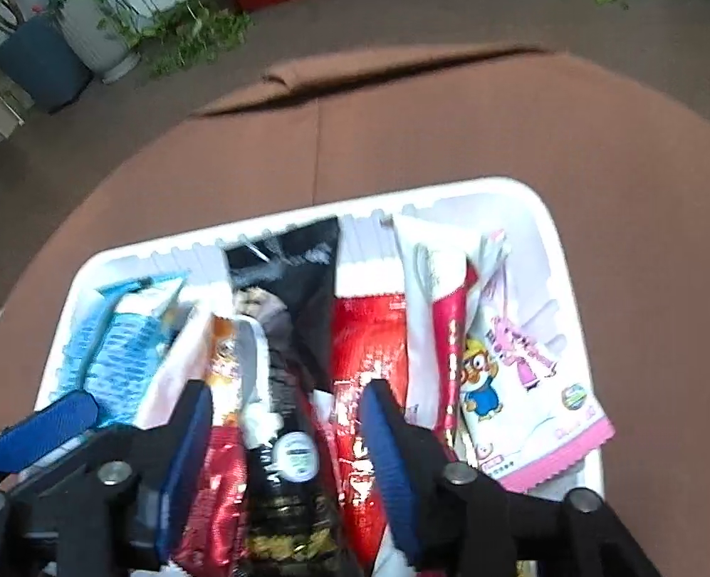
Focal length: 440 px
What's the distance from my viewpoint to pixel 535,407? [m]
0.131
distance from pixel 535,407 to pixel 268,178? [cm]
20.2
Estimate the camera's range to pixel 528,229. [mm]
169
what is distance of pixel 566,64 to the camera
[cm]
24.7
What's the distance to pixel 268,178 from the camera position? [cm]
26.0
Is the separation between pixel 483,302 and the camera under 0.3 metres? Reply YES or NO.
YES
